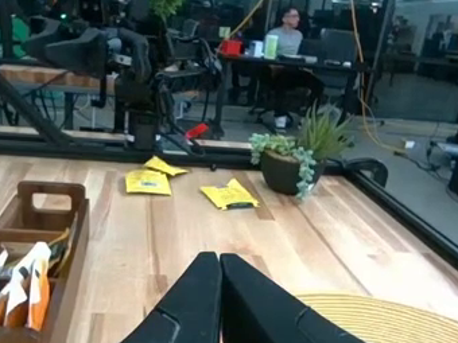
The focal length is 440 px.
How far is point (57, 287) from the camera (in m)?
0.316
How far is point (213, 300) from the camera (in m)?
0.078
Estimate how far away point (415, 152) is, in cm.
436.4
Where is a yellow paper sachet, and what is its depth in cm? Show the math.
Location: (147, 182)
Opposite edges: (125, 182), (167, 182)
Size in pixels = 167 − 125 = 42 px
Physical size ≈ 6.2 cm
Depth = focal length × physical size / size in pixels = 440 × 6.2 / 42 = 65.0 cm
